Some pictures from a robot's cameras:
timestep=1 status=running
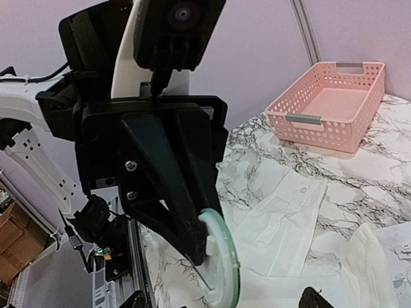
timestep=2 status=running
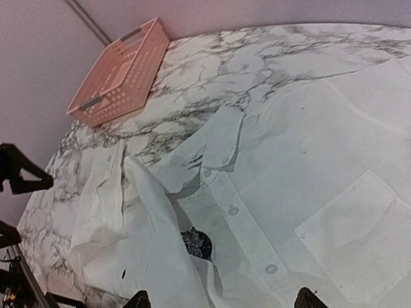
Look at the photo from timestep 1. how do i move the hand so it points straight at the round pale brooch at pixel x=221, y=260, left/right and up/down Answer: Move 0.1 cm left and 2.6 cm up to align with the round pale brooch at pixel x=221, y=260.
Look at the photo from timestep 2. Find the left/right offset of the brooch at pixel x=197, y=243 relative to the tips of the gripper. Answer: Should be 2.6 cm left.
